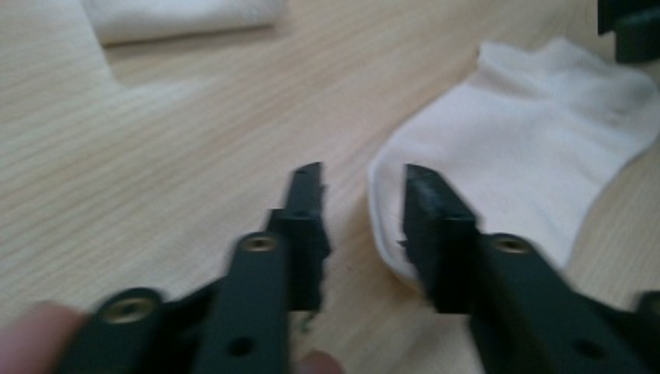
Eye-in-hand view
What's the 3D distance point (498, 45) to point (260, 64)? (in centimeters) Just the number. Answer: 14
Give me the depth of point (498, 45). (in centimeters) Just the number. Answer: 20
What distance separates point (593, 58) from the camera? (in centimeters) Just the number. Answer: 20
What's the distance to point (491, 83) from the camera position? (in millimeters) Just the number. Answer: 175
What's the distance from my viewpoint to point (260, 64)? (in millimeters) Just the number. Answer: 161
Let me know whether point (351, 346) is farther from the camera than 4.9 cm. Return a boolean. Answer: True
